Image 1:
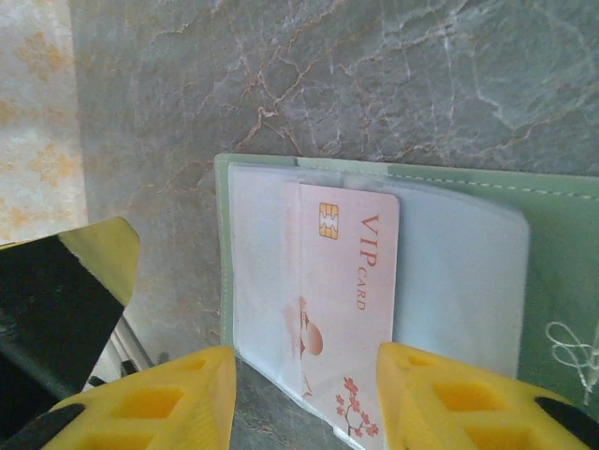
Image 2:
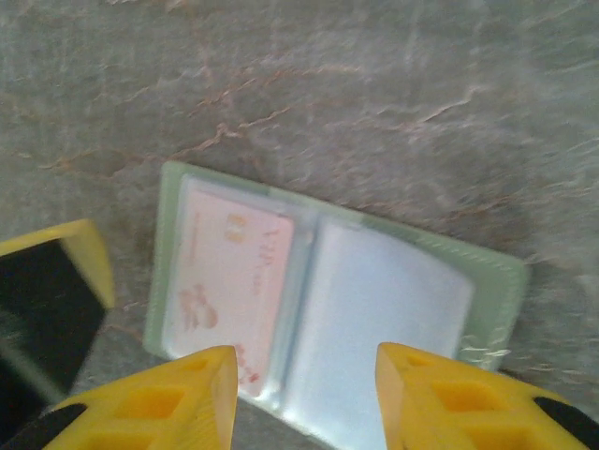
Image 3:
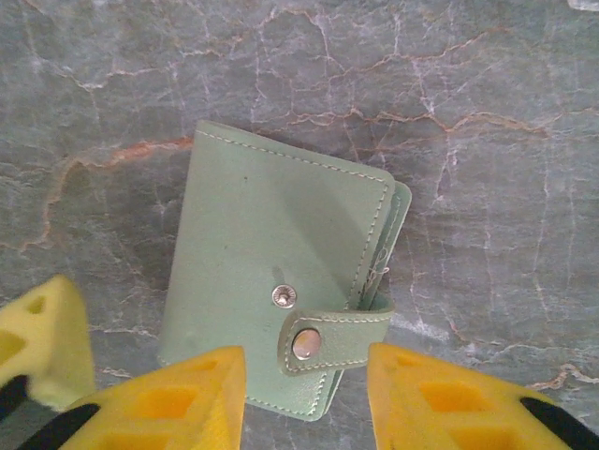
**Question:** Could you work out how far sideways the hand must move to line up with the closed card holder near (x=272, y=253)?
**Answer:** Left 1.2 cm.

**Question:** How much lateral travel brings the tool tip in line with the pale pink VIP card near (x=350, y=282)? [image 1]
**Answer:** Right 1.5 cm.

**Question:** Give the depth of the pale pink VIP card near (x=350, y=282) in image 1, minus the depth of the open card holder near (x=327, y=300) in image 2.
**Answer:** -2.5 cm.

